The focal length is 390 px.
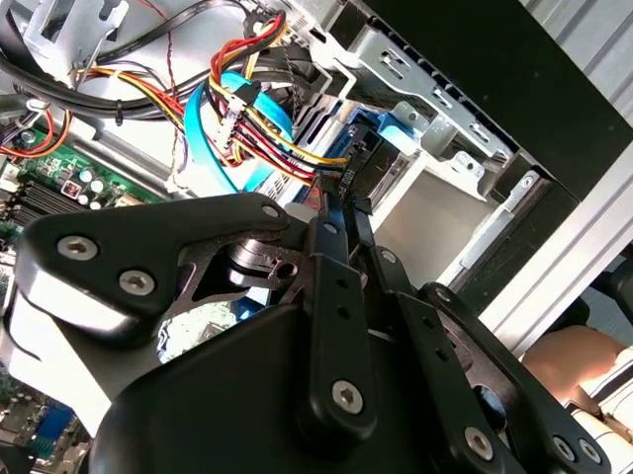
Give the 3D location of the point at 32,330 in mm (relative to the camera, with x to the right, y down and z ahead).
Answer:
(-52, 18, 71)

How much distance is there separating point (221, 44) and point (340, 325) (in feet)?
0.845

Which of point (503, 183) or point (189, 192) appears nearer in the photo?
point (503, 183)

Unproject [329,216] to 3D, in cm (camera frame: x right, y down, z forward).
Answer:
(0.5, -0.6, 12.7)

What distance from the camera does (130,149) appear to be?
11.51 inches

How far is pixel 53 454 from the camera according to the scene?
0.336m

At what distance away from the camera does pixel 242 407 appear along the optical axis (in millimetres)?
61

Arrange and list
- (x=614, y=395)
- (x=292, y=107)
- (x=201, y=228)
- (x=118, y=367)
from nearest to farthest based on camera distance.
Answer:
(x=118, y=367) < (x=201, y=228) < (x=292, y=107) < (x=614, y=395)

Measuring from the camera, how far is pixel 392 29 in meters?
0.133

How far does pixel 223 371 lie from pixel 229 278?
0.047 m

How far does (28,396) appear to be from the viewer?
0.333m

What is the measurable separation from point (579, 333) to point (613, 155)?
1.307ft

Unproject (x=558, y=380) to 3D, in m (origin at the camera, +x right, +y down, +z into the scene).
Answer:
(0.263, 0.158, 0.418)

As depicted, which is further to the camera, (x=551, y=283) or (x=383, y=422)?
(x=551, y=283)

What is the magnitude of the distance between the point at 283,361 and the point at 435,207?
19.8 cm

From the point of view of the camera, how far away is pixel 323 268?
0.094m

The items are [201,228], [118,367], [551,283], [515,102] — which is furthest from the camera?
[551,283]

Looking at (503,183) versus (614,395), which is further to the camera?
(614,395)

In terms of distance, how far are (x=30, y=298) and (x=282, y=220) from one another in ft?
0.201

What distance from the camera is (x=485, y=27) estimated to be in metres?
0.137

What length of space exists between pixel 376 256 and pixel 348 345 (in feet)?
0.174

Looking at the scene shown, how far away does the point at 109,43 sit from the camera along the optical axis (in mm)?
266

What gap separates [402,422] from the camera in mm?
73
